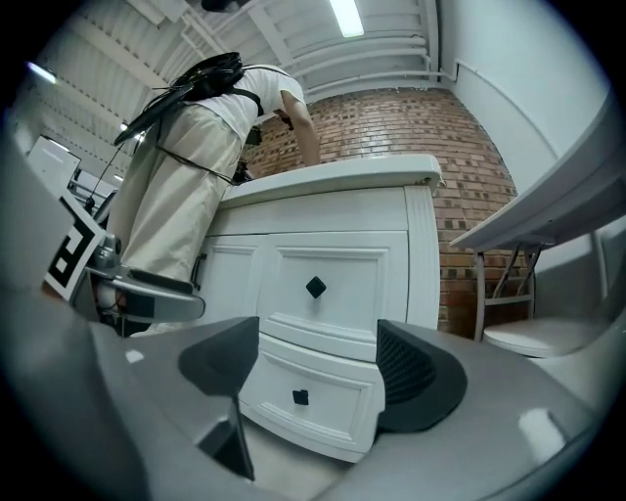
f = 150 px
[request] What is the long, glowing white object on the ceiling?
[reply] It is a ceiling light.
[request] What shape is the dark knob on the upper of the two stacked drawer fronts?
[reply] A diamond
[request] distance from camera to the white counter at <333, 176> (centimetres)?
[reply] 26.5 centimeters
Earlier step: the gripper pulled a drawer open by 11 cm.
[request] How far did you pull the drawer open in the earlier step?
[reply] I pulled the drawer open by 11 cm.
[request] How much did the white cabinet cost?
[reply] I can't tell the cabinet's price from the photo.
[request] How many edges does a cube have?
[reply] Twelve edges
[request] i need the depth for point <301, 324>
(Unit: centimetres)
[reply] 25.5 centimeters
